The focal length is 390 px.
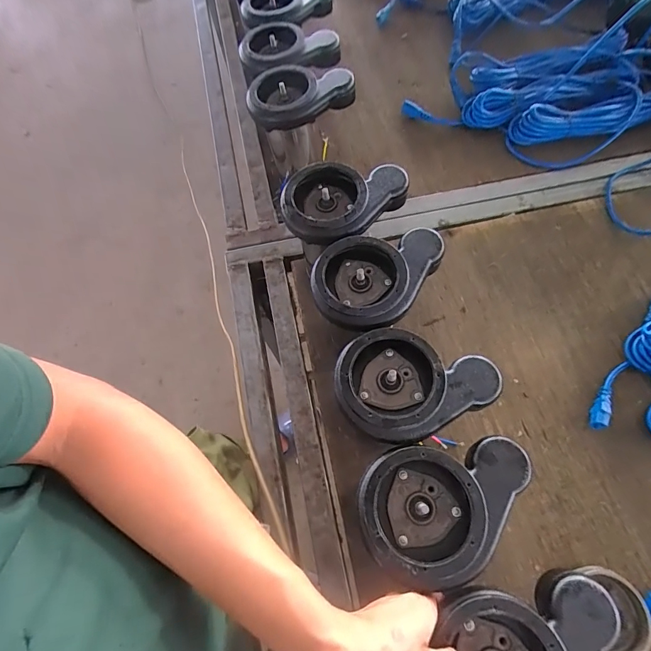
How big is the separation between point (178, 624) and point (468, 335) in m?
0.52

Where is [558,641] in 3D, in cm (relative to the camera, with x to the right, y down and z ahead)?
(18.5, 25.1, 30.6)

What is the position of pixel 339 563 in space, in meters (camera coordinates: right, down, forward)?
(0.018, 0.304, 0.493)

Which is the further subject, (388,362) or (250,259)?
(250,259)

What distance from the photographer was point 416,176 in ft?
2.58

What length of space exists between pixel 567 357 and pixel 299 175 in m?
0.49

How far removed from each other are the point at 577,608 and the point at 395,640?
0.528 feet

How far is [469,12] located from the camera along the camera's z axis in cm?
94.9

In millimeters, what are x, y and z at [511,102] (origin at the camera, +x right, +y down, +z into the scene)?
(378, -452, 781)

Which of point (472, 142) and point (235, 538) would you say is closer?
point (235, 538)

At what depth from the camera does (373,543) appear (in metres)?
0.35

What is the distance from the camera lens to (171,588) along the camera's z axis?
287 mm

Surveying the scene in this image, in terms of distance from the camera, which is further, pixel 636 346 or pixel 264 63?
pixel 264 63

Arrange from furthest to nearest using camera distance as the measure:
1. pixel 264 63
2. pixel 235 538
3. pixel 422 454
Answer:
pixel 264 63, pixel 422 454, pixel 235 538

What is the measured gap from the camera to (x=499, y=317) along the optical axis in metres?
0.63

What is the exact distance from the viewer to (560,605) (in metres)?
0.32

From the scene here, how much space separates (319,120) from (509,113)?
393 millimetres

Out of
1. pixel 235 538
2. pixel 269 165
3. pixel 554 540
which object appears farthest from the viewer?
pixel 269 165

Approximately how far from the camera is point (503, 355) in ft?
1.98

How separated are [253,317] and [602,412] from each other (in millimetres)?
534

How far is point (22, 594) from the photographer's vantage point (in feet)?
0.72

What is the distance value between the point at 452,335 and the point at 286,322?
0.892 ft

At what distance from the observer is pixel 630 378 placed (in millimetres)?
575
